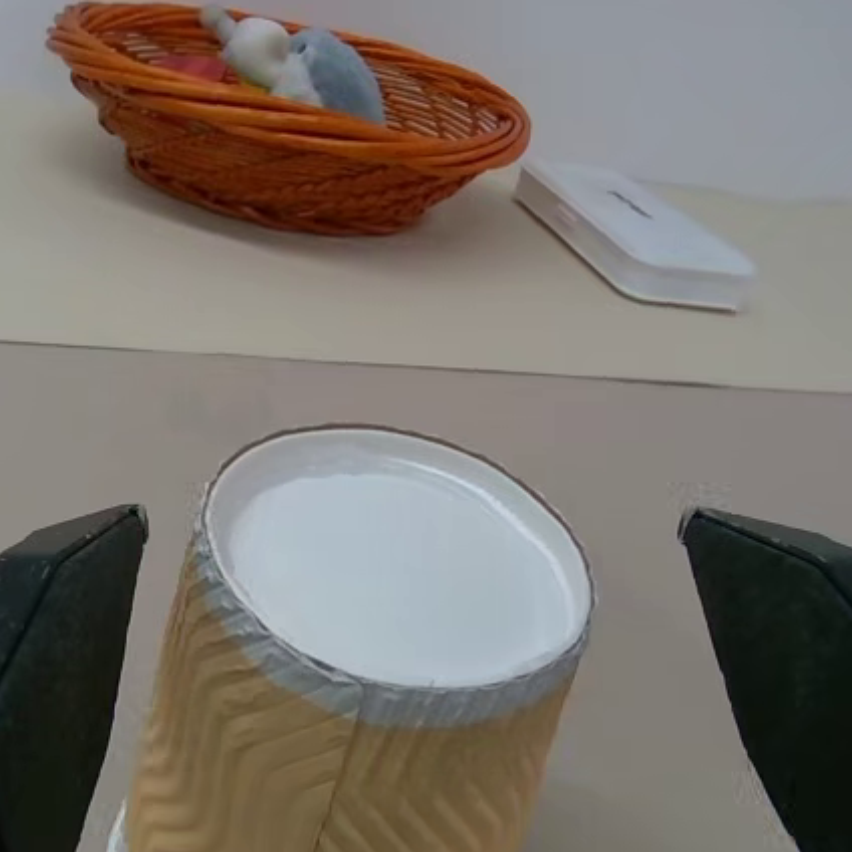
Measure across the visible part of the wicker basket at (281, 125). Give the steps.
Real span ≈ 23.1 cm
Endpoints: (80, 90), (505, 165)
Span in the image = √((505 − 80)² + (165 − 90)²) = 432 px
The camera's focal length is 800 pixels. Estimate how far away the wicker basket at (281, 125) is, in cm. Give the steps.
Distance = focal length × real span / span in the image = 800 × 23.1 / 432 = 42.8 cm
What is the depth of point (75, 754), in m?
0.077
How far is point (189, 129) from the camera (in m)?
0.395
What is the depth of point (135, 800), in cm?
12.8
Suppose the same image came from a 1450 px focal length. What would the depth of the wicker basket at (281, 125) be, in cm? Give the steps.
Distance = focal length × real span / span in the image = 1450 × 23.1 / 432 = 77.5 cm
